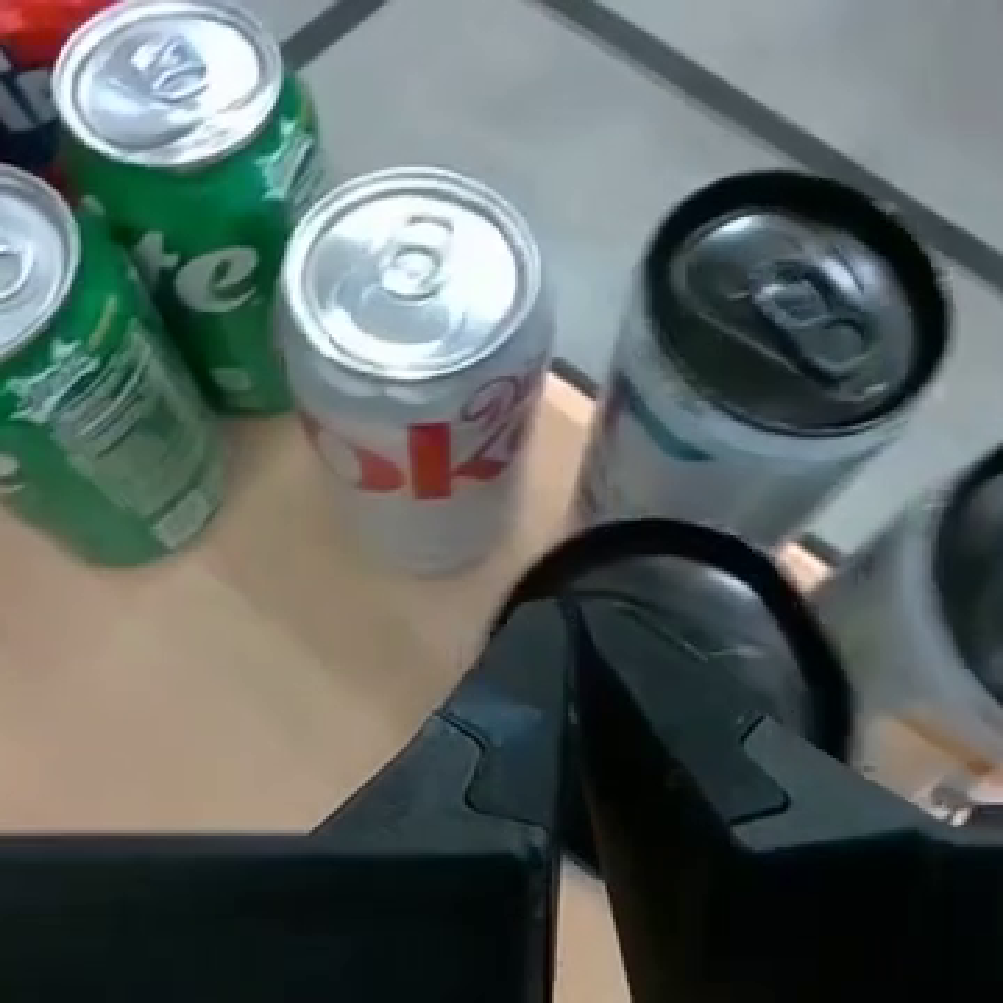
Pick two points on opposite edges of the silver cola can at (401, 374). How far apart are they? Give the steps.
True size ≈ 5.7 cm
Endpoints: (299, 400), (550, 338)
Size in pixels = √((550 − 299)² + (400 − 338)²) = 259 px
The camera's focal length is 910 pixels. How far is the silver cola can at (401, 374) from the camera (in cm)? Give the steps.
Distance = focal length × true size ÷ size in pixels = 910 × 5.7 ÷ 259 = 20.0 cm
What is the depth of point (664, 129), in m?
1.632
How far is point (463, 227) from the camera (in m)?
0.200
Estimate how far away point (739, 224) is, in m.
0.163
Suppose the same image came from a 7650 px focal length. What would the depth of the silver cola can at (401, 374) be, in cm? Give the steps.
Distance = focal length × true size ÷ size in pixels = 7650 × 5.7 ÷ 259 = 168.4 cm
